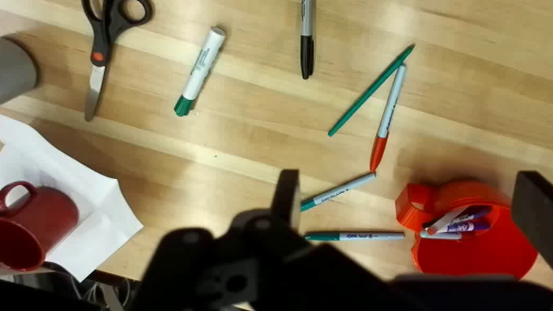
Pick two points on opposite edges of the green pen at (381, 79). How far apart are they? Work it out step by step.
True size ≈ 14.8 cm
Endpoints: (328, 134), (415, 44)
Size in the image = √((415 − 328)² + (134 − 44)²) = 125 px
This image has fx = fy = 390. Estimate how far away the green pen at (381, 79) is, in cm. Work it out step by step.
Distance = focal length × true size ÷ size in the image = 390 × 14.8 ÷ 125 = 46.2 cm
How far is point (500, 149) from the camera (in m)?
0.478
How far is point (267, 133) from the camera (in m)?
0.494
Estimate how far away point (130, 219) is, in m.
0.551
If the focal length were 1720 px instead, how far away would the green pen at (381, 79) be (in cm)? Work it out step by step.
Distance = focal length × true size ÷ size in the image = 1720 × 14.8 ÷ 125 = 203.6 cm
